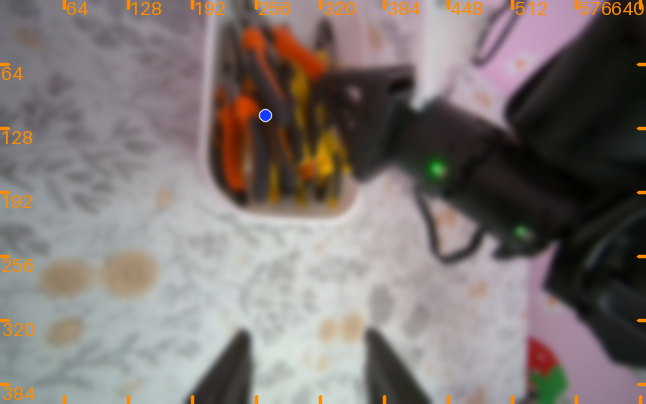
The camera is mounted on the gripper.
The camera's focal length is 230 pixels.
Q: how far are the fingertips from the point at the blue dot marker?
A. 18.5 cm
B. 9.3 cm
A
